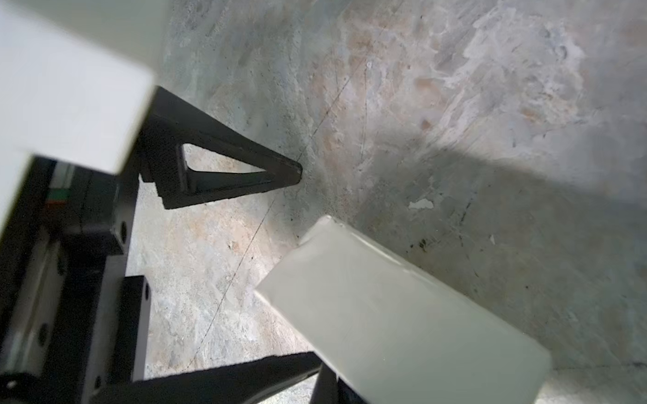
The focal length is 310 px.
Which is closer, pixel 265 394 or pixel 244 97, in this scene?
pixel 265 394

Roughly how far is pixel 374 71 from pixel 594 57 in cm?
8.7

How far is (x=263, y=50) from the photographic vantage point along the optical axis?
0.207 m

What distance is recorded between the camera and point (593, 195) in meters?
0.098

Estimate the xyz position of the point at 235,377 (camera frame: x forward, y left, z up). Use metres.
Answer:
(0.099, 0.027, -0.051)

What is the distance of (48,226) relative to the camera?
0.104 m

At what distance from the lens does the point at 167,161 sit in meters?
0.160

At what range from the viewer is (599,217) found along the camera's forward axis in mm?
97

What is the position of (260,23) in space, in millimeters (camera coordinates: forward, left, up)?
(210, 41, 110)

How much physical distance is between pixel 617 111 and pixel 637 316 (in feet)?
0.201

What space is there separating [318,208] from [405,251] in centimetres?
5.5

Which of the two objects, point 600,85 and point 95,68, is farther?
point 600,85

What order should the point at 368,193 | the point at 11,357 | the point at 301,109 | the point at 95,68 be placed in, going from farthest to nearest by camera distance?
the point at 301,109 → the point at 368,193 → the point at 11,357 → the point at 95,68

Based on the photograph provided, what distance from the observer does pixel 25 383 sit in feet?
0.294

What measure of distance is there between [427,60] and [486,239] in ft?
0.251

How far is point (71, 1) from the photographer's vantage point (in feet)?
0.164

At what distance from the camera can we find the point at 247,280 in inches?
8.32
